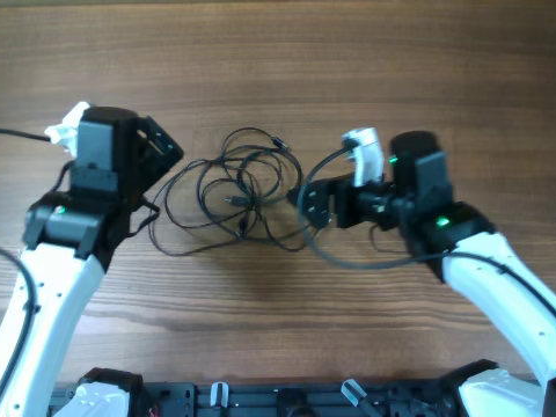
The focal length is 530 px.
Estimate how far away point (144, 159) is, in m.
0.660
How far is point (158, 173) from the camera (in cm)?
66.7
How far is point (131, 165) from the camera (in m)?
0.565
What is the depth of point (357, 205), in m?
0.711
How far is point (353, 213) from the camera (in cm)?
71.6
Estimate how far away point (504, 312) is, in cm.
50.5
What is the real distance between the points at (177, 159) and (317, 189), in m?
0.187
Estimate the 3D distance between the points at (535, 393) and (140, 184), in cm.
49.3
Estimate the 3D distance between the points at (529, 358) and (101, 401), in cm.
47.2
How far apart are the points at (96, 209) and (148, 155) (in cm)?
17.2
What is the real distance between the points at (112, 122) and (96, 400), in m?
0.335
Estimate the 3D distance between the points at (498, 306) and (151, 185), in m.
0.423
